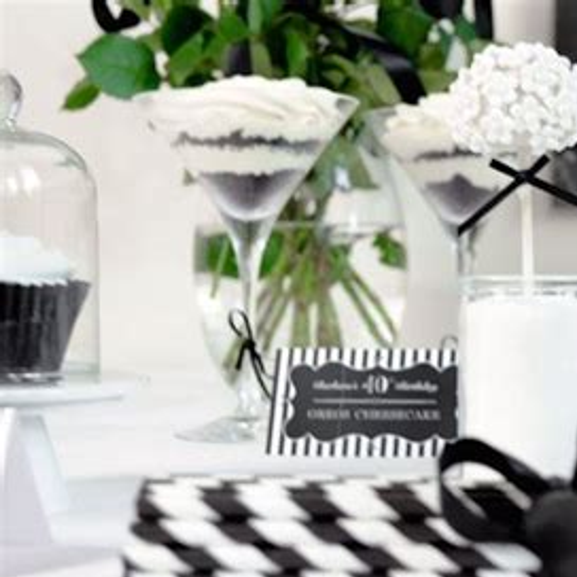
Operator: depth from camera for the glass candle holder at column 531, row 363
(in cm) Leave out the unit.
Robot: 72.2
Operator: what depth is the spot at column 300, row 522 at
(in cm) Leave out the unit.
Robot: 63.5
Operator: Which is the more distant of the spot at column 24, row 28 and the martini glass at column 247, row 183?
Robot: spot at column 24, row 28
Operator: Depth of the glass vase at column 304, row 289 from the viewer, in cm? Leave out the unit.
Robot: 102.4
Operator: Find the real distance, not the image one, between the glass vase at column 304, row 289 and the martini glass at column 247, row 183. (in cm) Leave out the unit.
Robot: 10.9
